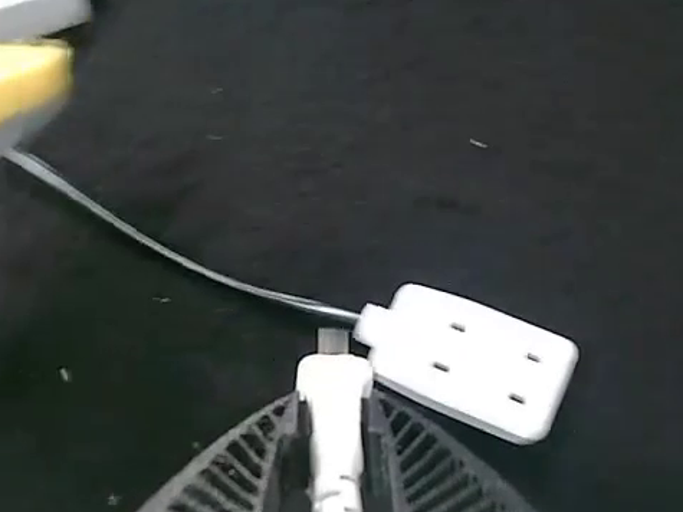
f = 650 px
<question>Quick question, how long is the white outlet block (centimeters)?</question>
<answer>5.8 centimetres end to end.</answer>
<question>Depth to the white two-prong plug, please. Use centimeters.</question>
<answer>The white two-prong plug sits about 12.1 centimetres away.</answer>
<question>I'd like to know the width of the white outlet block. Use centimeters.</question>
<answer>About 3.1 centimetres across.</answer>
